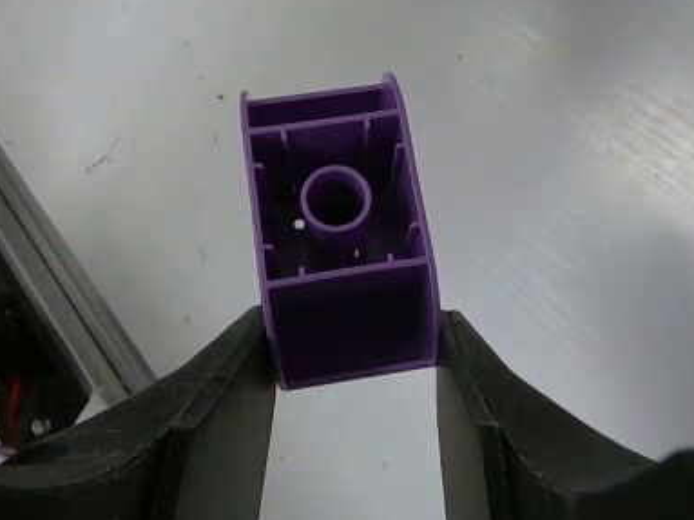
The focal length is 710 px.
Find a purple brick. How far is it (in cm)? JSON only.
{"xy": [337, 207], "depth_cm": 15.3}
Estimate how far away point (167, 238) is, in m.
0.439
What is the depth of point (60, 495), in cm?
5.1
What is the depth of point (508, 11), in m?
0.317
